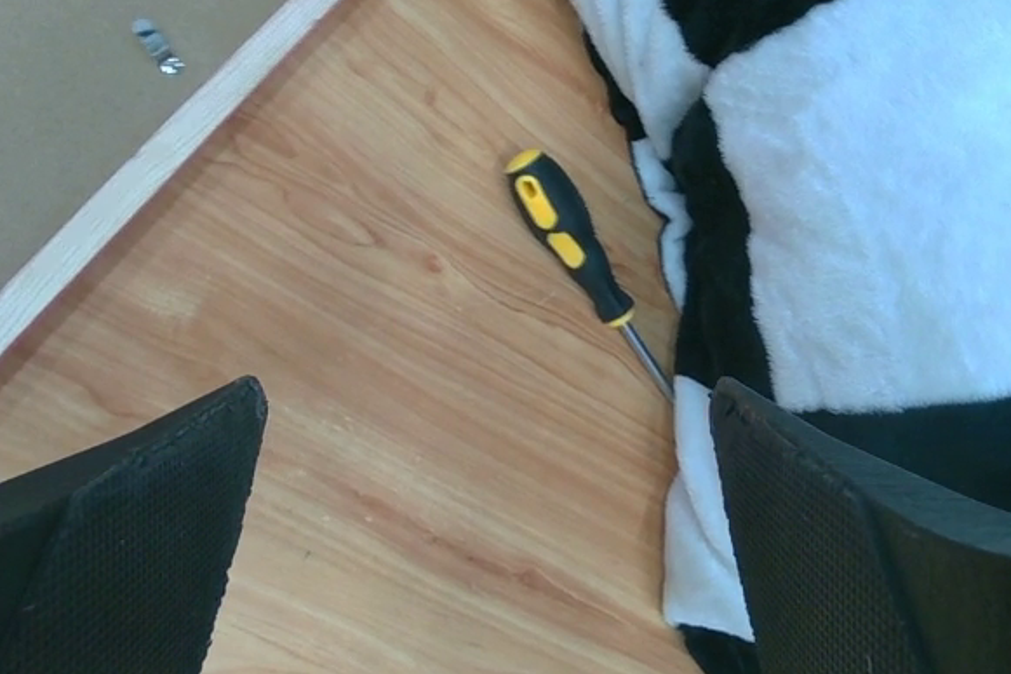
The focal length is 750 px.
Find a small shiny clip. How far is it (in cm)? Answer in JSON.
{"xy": [155, 44], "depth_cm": 30.3}
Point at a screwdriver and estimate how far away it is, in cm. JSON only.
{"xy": [545, 192], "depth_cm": 36.4}
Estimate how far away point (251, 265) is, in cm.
31.7
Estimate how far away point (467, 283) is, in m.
0.37
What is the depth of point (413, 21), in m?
0.37
